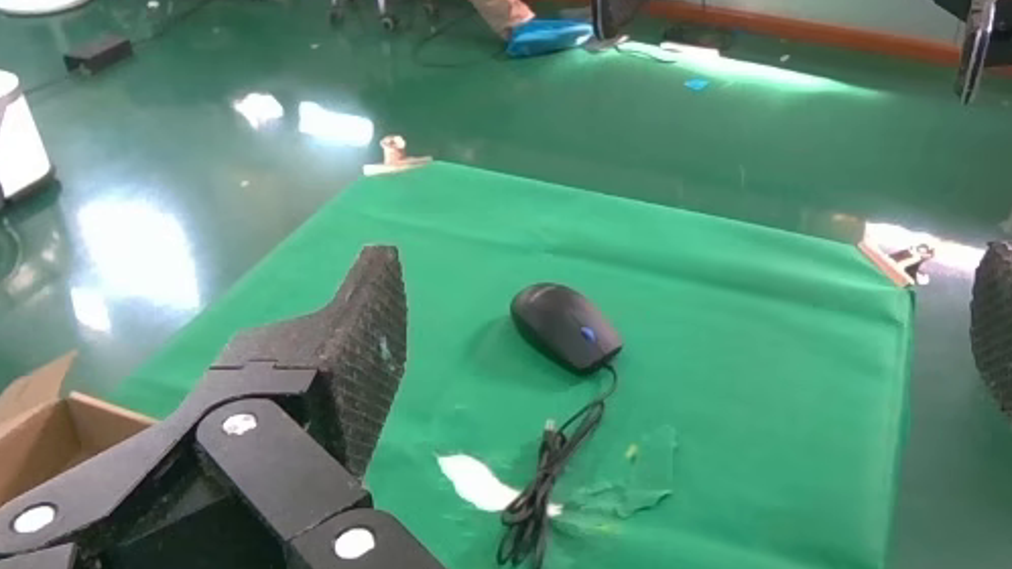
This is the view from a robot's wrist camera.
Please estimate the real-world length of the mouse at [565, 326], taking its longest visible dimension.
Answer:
85 millimeters
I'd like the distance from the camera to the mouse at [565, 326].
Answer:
656 millimeters
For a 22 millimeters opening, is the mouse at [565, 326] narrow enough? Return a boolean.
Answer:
False
